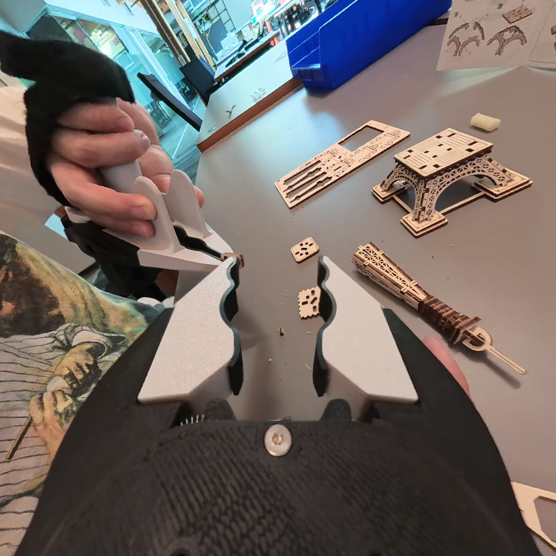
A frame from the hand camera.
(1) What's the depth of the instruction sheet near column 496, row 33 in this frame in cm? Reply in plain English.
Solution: The distance from the camera to the instruction sheet near column 496, row 33 is 26 cm.
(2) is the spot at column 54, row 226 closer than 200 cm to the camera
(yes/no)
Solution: no
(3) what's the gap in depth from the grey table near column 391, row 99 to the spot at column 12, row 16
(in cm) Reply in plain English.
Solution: The additional distance from the camera to the spot at column 12, row 16, beyond the grey table near column 391, row 99, is 292 cm.
